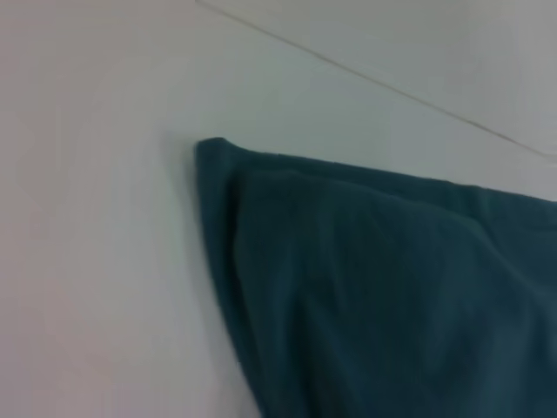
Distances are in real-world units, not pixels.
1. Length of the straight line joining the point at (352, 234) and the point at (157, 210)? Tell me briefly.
Around 8.0 cm.
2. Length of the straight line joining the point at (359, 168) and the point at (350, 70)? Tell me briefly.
Around 8.0 cm.
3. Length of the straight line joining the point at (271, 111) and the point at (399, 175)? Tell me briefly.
Around 8.2 cm.
